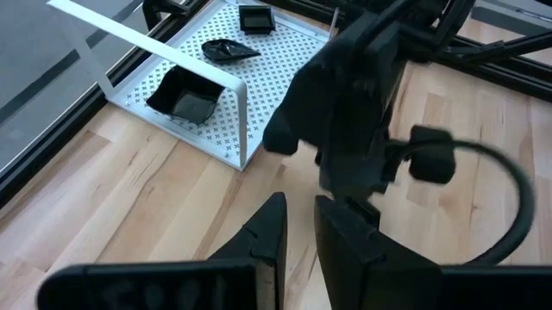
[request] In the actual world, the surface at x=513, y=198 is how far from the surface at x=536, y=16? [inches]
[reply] approximately 19.3 in
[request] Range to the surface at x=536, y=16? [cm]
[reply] approximately 61.2 cm
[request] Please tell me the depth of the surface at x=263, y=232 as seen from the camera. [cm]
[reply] approximately 7.3 cm
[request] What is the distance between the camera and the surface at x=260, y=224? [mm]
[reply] approximately 78 mm
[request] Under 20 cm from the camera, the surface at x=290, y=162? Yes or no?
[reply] no
